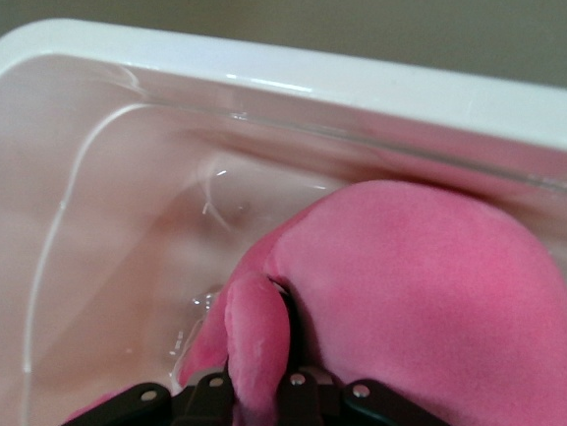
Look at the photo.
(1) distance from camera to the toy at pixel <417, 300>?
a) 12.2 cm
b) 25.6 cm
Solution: a) 12.2 cm
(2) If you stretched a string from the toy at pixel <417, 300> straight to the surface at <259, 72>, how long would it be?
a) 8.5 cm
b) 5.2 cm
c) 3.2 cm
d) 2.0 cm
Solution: a) 8.5 cm
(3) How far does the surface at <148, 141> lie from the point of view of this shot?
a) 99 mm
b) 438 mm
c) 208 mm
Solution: c) 208 mm
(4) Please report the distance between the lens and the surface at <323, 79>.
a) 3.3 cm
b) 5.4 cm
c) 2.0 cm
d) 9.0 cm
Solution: d) 9.0 cm
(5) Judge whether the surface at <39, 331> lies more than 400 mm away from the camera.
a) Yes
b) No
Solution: b) No
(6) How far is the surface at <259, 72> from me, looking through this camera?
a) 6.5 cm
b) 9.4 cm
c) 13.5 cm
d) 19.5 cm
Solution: b) 9.4 cm
